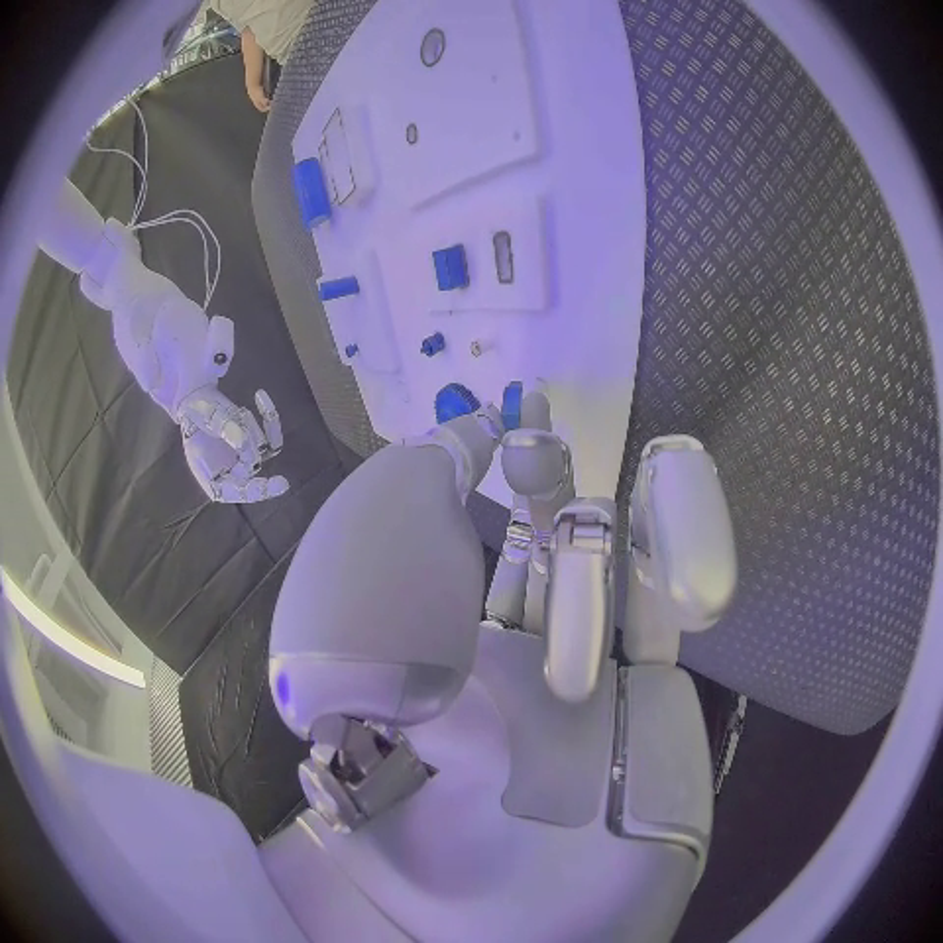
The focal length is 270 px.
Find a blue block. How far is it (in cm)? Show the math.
Position in the image: (450, 264)
Opposite edges: (448, 249), (454, 288)
Apparent span = √((454 − 448)² + (288 − 249)²) = 39 px
Actual span ≈ 2.0 cm
Depth = focal length × actual span / apparent span = 270 × 2.0 / 39 = 13.8 cm
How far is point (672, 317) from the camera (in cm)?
10.0
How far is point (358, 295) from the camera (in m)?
0.239
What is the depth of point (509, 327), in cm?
16.2
